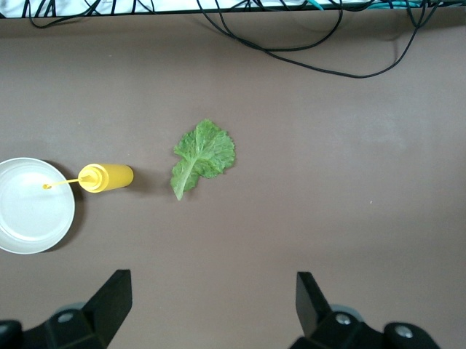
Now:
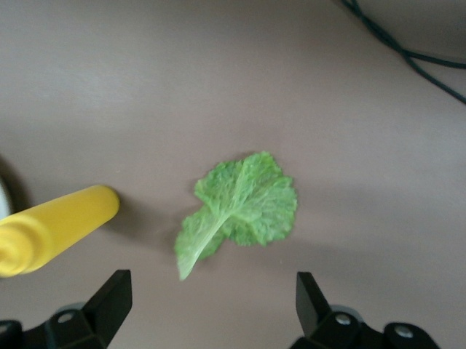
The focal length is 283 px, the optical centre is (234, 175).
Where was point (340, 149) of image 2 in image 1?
[248, 108]
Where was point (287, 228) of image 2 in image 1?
[232, 159]
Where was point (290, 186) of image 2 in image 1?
[226, 135]
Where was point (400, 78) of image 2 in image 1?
[267, 63]
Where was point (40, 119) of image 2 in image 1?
[78, 137]
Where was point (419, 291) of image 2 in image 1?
[320, 177]
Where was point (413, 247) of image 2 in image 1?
[308, 152]
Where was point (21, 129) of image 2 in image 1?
[68, 146]
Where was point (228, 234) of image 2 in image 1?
[199, 172]
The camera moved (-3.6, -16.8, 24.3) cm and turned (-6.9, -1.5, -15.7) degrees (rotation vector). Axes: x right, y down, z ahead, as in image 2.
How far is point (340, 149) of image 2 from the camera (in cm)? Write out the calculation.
Match in image 1: (248, 108)
Lens distortion: small
Corrected for the turn = (248, 108) rotated by (6.9, 1.5, 15.7) degrees = (279, 79)
Disparity in y = 79 − 149 = -70 px
Pixels from centre = 79 − 175 = -96 px
Depth = (focal length × move down − pixels from centre × move ahead) ÷ disparity = (283 × (-16.8) − (-96) × 24.3) ÷ (-70) = (-4754.4 − (-2332.8)) ÷ (-70) = -2421.6 ÷ (-70) = 34.6 cm
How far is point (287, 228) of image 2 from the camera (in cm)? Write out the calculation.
Match in image 1: (232, 159)
Lens distortion: small
Corrected for the turn = (232, 159) rotated by (6.9, 1.5, 15.7) degrees = (249, 126)
Disparity in y = 126 − 228 = -102 px
Pixels from centre = 126 − 175 = -49 px
Depth = (focal length × move down − pixels from centre × move ahead) ÷ disparity = (283 × (-16.8) − (-49) × 24.3) ÷ (-102) = (-4754.4 − (-1190.7)) ÷ (-102) = -3563.7 ÷ (-102) = 34.9 cm
